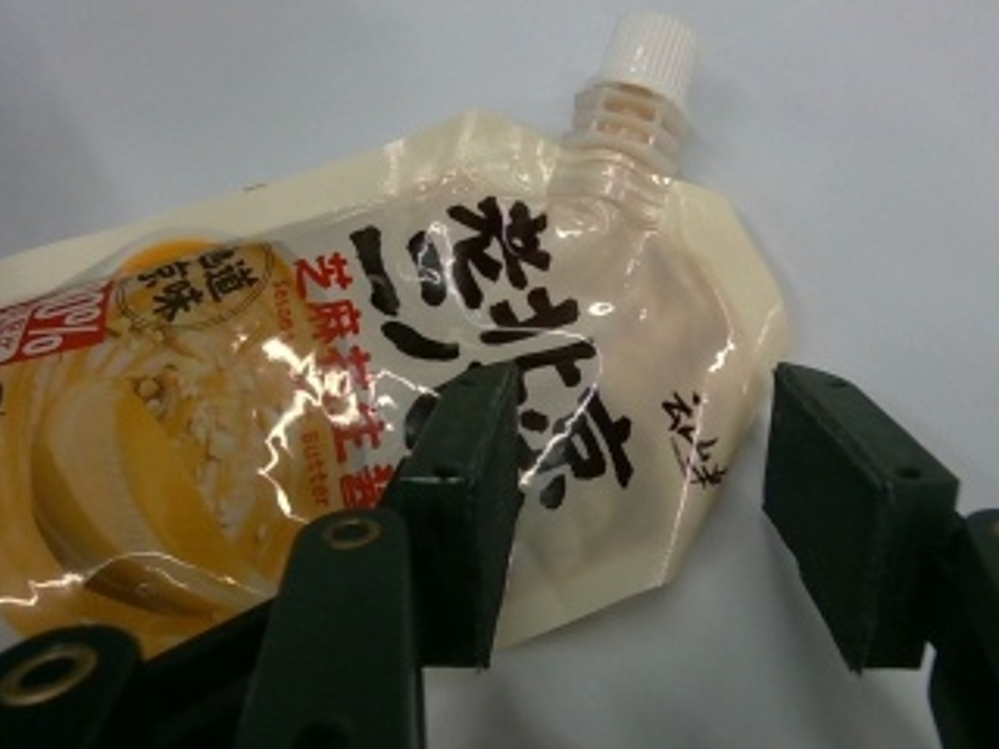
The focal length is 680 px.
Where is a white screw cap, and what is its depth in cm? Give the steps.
Position in the image: (647, 63)
Opposite edges: (613, 42), (692, 70)
Apparent size = √((692 - 613)² + (70 - 42)²) = 84 px
True size ≈ 1.5 cm
Depth = focal length · true size / apparent size = 680 · 1.5 / 84 = 12.1 cm
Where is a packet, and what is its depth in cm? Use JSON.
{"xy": [188, 366], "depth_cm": 10.3}
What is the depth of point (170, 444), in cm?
9.8
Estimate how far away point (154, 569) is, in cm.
9.3
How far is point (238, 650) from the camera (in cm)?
6.0
